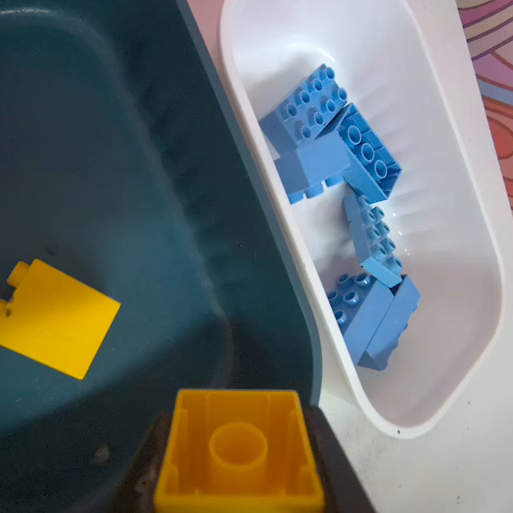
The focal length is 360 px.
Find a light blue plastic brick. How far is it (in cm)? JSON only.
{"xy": [301, 117], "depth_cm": 23.7}
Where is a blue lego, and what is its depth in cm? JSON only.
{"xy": [375, 248], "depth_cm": 22.8}
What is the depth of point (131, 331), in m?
0.187
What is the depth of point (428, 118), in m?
0.253
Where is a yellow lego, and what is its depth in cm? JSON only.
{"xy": [55, 320], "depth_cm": 14.3}
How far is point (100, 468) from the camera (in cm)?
17.1
